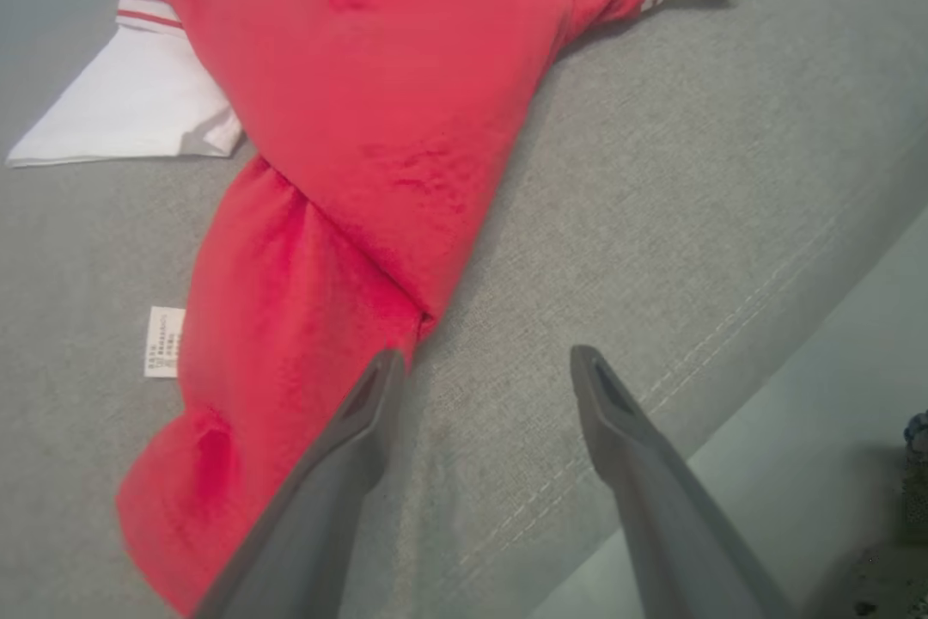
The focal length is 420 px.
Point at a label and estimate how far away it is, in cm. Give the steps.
Pixel: (167, 316)
Opposite edges: (158, 376), (167, 308)
Span in pixels = √((167 - 158)² + (376 - 308)²) = 69 px
True span ≈ 2.5 cm
Distance from the camera = focal length × true span / span in pixels = 420 × 2.5 / 69 = 15.2 cm
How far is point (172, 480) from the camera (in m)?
0.112
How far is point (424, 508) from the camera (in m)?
0.139
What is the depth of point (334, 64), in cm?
15.6
